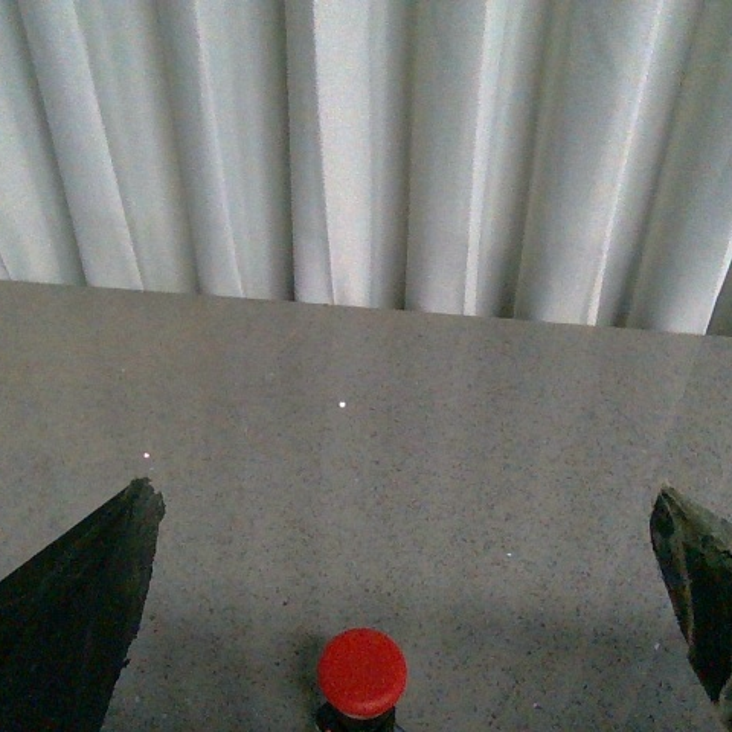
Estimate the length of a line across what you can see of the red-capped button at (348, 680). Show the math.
Real span ≈ 3.7 cm
Edges: (317, 680), (406, 680)
Apparent span = 406 − 317 = 89 px
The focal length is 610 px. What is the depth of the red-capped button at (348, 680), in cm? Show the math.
Depth = focal length × real span / apparent span = 610 × 3.7 / 89 = 25.4 cm
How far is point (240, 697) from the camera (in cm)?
32.1
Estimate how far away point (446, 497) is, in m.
0.45
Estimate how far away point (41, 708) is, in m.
0.07
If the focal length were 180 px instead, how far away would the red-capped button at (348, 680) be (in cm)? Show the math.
Depth = focal length × real span / apparent span = 180 × 3.7 / 89 = 7.5 cm
